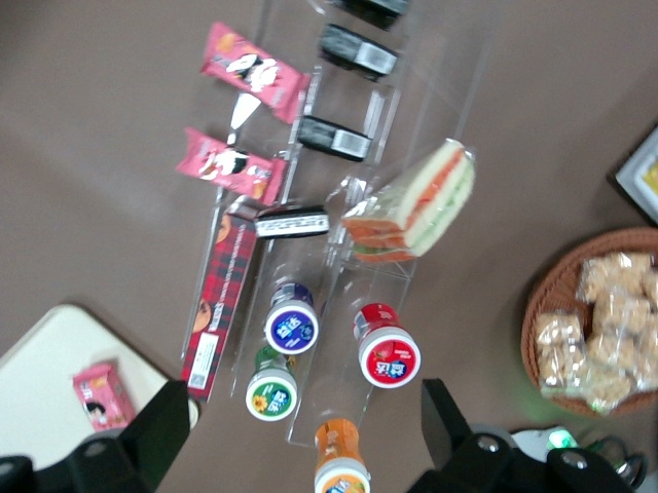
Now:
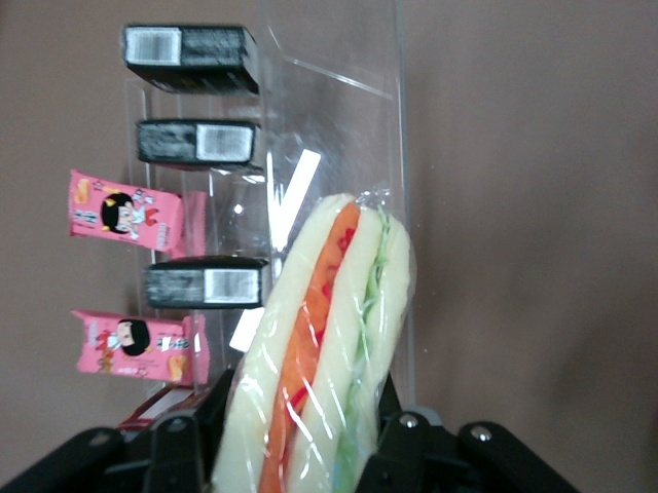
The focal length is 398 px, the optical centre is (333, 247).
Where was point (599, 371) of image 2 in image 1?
[494, 266]
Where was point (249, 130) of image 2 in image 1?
[392, 56]
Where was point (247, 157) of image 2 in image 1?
[386, 72]
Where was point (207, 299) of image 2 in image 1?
[333, 146]
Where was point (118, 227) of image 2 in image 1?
[247, 79]
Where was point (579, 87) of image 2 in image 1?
[547, 97]
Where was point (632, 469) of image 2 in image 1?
[488, 322]
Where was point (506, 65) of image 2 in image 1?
[515, 66]
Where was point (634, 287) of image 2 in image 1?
[529, 224]
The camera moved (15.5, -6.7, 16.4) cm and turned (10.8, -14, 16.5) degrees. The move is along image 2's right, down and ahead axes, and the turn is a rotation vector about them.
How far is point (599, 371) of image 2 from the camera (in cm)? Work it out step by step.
Same point in image 1: (494, 266)
Lens distortion: small
Corrected for the turn = (494, 266) rotated by (-10.8, 14, -16.5) degrees = (636, 280)
Disparity in y = 280 − 371 = -91 px
Pixels from centre = 280 − 247 = 33 px
Depth = (focal length × move down − pixels from centre × move ahead) / disparity = (398 × (-6.7) − 33 × 16.4) / (-91) = (-2666.6 − 541.2) / (-91) = -3207.8 / (-91) = 35.3 cm
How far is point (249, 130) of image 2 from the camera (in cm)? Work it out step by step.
Same point in image 1: (392, 56)
Lens distortion: small
Corrected for the turn = (392, 56) rotated by (-10.8, 14, -16.5) degrees = (441, 112)
Disparity in x = 441 − 249 = 192 px
Pixels from centre = 441 − 333 = 108 px
Depth = (focal length × move right − pixels from centre × move ahead) / disparity = (398 × 15.5 − 108 × 16.4) / 192 = (6169 − 1771.2) / 192 = 4397.8 / 192 = 22.9 cm
